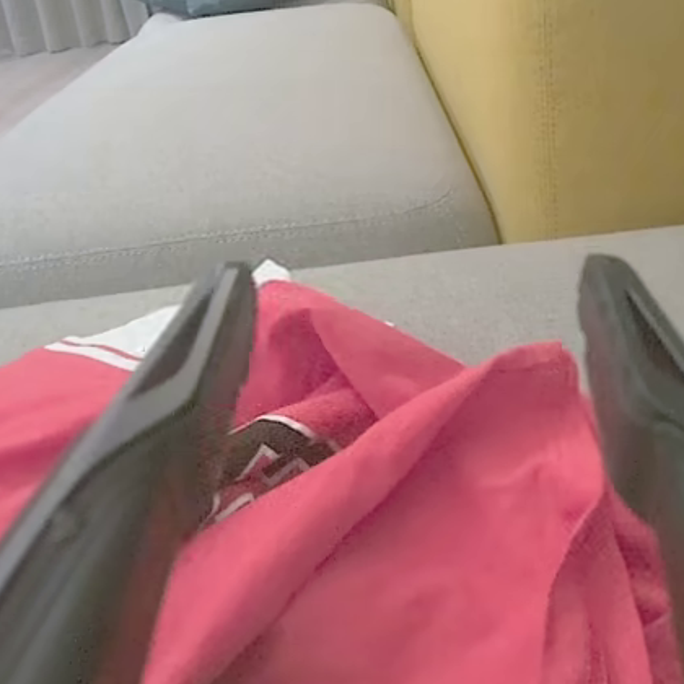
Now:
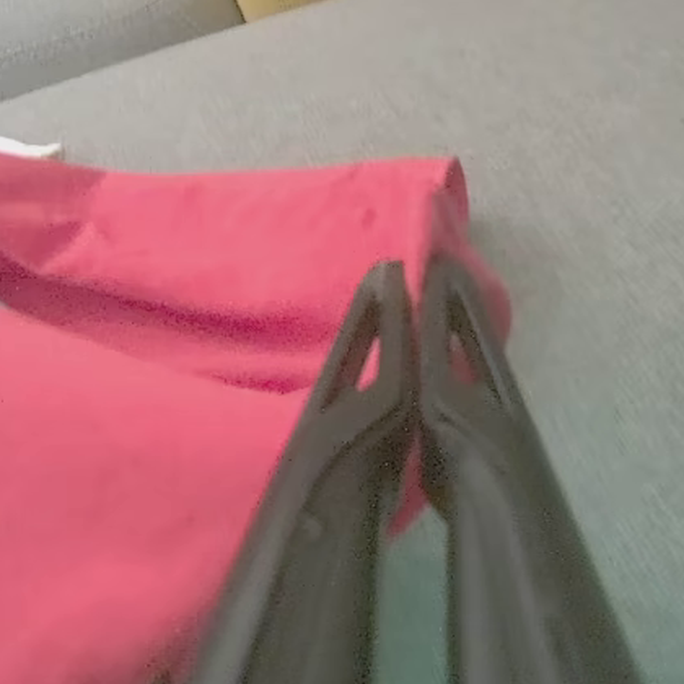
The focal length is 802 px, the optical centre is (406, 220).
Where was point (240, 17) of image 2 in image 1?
[496, 229]
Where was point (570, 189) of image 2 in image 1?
out of view
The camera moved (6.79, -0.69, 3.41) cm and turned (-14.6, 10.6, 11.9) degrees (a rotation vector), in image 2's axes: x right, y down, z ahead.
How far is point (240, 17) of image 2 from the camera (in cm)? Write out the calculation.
Same point in image 1: (496, 229)
Lens distortion: small
Corrected for the turn = (496, 229) rotated by (14.6, -10.6, -11.9) degrees = (326, 18)
Shift in x = 326 − 240 = 86 px
Pixels from centre = 326 − 406 = -80 px
Depth = (focal length × move right − pixels from centre × move ahead) ÷ shift = (802 × 6.79 − (-80) × 3.41) ÷ 86 = (5445.58 − (-272.8)) ÷ 86 = 5718.38 ÷ 86 = 66.5 cm
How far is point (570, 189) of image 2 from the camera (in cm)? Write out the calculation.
Same point in image 1: out of view, so can't triangulate
Depth by eye ≈ 27.8 cm
